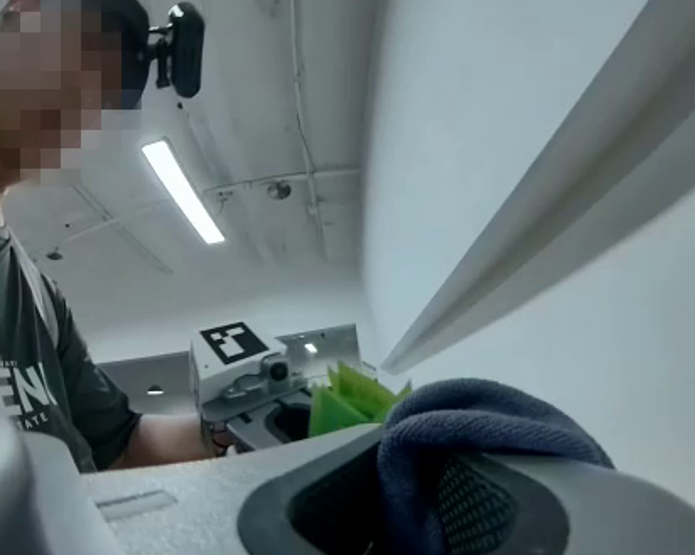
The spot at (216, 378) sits 8 inches from the camera.
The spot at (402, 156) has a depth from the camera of 41 inches.
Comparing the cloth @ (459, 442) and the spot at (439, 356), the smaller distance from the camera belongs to the cloth @ (459, 442).
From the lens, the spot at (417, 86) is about 31 inches away.
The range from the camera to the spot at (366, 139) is 72 inches.
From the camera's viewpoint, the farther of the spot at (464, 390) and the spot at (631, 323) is the spot at (631, 323).
